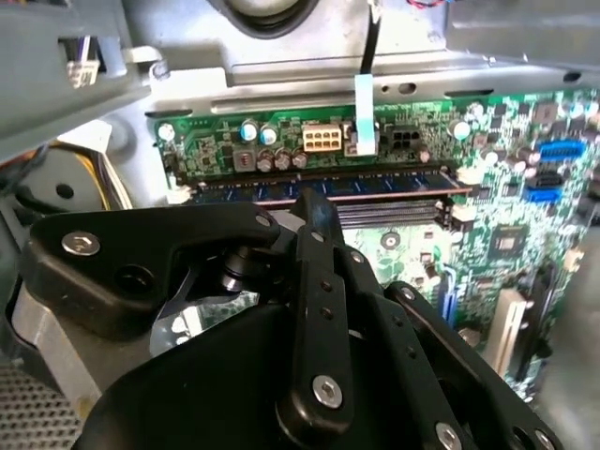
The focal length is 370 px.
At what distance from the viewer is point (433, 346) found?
4.03 inches

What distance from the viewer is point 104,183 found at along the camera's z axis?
200mm

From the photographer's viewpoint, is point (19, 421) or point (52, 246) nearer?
point (52, 246)

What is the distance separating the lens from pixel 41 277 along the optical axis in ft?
0.207

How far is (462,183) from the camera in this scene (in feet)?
0.577

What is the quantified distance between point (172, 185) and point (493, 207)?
18.2cm

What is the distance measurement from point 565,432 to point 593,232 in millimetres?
150

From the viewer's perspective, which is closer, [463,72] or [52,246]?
[52,246]

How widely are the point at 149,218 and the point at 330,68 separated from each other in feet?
0.460

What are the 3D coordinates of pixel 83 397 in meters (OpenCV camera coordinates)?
(-0.035, 0.028, 0.060)

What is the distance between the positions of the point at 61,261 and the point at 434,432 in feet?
0.231

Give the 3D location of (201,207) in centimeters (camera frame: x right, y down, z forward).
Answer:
(-2.7, -0.5, 10.1)

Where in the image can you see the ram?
[323, 185]

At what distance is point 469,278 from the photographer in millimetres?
238

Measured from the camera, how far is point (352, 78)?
189mm

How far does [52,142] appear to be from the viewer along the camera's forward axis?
0.582 ft

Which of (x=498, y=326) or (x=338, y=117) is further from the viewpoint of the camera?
(x=498, y=326)

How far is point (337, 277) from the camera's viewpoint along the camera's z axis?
0.098 m
